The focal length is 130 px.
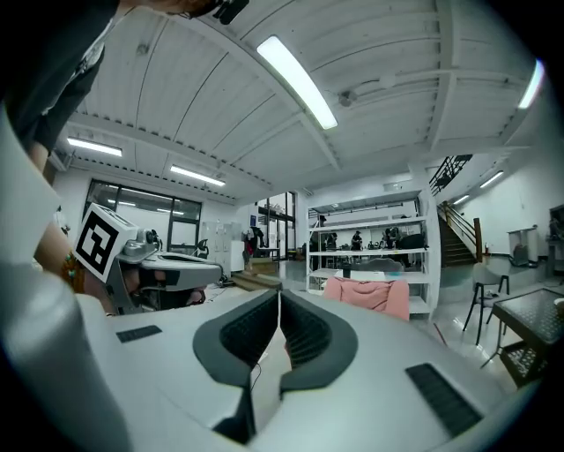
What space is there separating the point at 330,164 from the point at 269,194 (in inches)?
79.55

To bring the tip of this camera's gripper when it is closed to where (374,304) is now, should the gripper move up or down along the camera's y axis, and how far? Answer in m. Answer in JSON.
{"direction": "down", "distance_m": 0.540}

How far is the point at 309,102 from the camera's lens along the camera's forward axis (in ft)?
3.627

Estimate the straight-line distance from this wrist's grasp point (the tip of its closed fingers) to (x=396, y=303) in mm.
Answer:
1072

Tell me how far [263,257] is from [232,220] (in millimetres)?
1876

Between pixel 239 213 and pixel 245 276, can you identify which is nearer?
pixel 245 276

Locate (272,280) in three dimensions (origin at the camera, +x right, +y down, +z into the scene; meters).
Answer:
(-0.263, 1.580, 3.580)

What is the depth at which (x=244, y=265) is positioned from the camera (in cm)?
465.4

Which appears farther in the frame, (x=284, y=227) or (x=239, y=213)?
(x=284, y=227)

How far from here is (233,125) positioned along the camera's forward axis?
174.1 cm

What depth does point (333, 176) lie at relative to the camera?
285.0cm

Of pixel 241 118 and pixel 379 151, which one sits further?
pixel 379 151

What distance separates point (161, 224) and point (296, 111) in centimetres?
457.5

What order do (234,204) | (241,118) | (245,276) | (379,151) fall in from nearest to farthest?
(241,118) < (379,151) < (245,276) < (234,204)

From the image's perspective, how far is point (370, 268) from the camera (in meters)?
2.179

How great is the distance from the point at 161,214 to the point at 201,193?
1466mm

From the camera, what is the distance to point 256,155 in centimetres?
255.4

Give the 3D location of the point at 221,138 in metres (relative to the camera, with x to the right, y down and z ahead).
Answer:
(-1.051, -1.493, 1.974)

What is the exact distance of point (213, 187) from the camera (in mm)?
3992

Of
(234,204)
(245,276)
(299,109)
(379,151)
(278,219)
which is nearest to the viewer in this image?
(299,109)

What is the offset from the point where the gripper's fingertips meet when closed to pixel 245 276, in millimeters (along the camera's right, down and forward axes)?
(-1139, 1595, 3830)

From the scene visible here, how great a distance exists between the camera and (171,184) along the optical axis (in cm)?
331.9

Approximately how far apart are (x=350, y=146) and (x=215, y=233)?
4.258 m

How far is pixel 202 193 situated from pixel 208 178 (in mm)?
1810

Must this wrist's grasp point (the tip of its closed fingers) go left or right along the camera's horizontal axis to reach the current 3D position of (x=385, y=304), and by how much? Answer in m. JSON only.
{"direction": "right", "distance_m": 0.760}

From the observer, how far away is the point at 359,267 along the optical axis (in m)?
2.329

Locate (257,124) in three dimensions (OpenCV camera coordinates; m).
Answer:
(-0.373, -1.529, 1.749)
